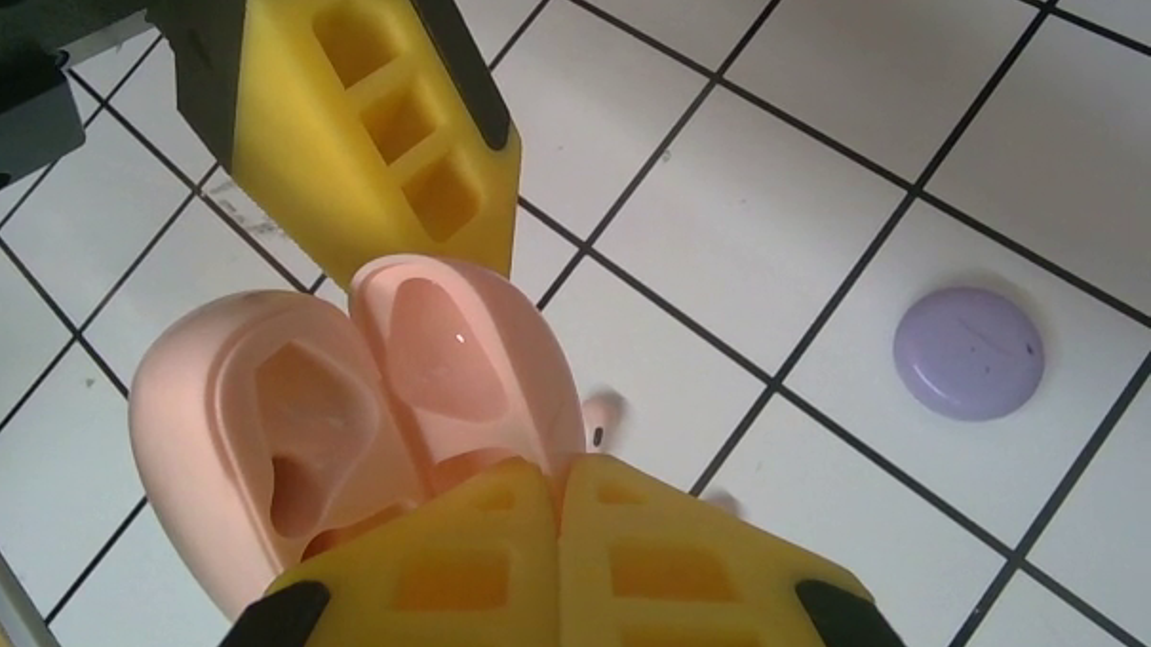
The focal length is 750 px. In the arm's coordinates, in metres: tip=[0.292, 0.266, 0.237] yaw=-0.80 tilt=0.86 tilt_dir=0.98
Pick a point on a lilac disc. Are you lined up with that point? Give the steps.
Lilac disc: pixel (967, 349)
Where the gripper would land if it went straight down: (696, 509)
Offset right in the image ≈ 0.103 m
Offset up in the image ≈ 0.052 m
Image right, in the arm's axes = (cos(yaw), sin(yaw)) = (cos(-0.80), sin(-0.80)) = (0.697, -0.717)
Image up, in the arm's axes = (-sin(yaw), cos(yaw)) = (0.717, 0.697)
Move = offset right × image right + offset up × image up = 0.103 × (0.697, -0.717) + 0.052 × (0.717, 0.697) = (0.109, -0.038) m
New position = tip + move = (0.292, 0.266) + (0.109, -0.038) = (0.401, 0.228) m
Length of the move = √(0.109² + (-0.038)²) = 0.115 m
Lined up (within 0.02 m)? 0.115 ≥ 0.02, so no
